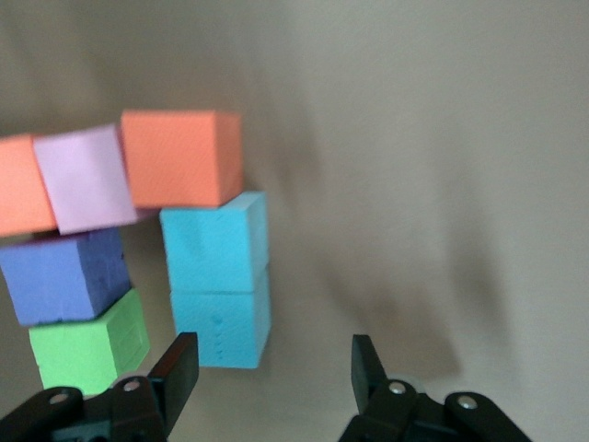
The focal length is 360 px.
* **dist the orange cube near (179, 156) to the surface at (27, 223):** 12.1 centimeters
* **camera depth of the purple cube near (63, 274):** 25.4 centimeters
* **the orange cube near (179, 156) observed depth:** 22.3 centimeters
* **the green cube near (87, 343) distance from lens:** 26.6 centimeters
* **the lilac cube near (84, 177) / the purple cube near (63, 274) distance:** 7.6 centimeters
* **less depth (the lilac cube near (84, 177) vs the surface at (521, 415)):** The lilac cube near (84, 177)
